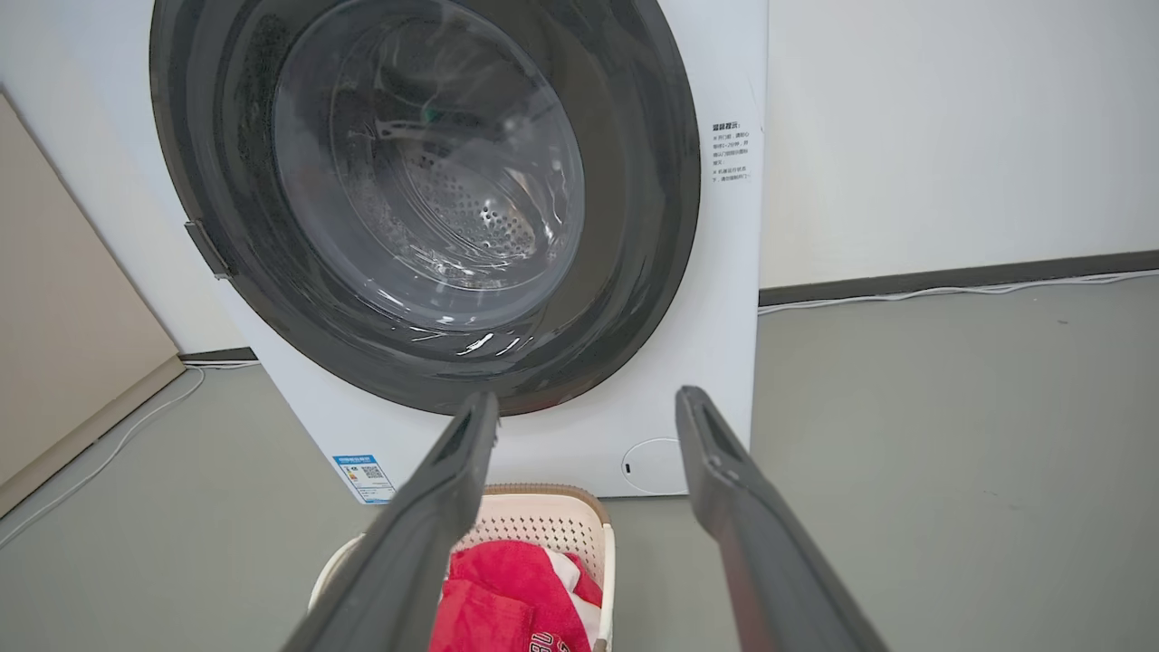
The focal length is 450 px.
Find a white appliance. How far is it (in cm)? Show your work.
Location: (464, 166)
Edge pixels: (201, 251), (757, 251)
Span in the image = 757 − 201 = 556 px
Physical span ≈ 54.4 cm
Distance = focal length × physical span / span in the image = 450 × 54.4 / 556 = 44.0 cm
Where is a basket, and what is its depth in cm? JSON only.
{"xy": [545, 514], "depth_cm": 52.1}
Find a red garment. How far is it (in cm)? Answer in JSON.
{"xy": [504, 608], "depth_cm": 45.6}
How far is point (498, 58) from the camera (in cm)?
35.2
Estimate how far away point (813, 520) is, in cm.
54.6
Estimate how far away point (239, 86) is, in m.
0.36
